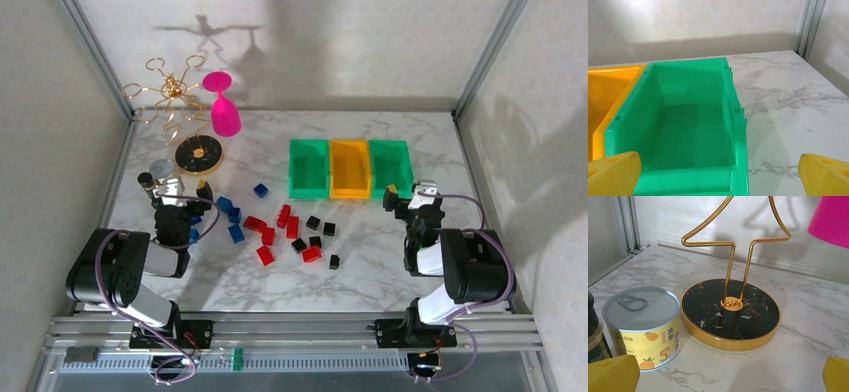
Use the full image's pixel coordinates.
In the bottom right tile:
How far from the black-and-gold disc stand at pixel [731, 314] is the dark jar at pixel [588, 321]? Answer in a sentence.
Between the dark jar at pixel [588, 321] and the black-and-gold disc stand at pixel [731, 314], the distance is 173 millimetres.
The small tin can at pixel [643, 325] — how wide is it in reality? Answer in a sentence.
To fit around the small tin can at pixel [643, 325], the fingers should spread 68 millimetres.
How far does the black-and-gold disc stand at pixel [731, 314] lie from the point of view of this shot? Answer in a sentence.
From the viewpoint of this photo, the black-and-gold disc stand at pixel [731, 314] is 268 millimetres away.
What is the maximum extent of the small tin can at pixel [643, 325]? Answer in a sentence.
The true length of the small tin can at pixel [643, 325], not its pixel size, is 96 millimetres.
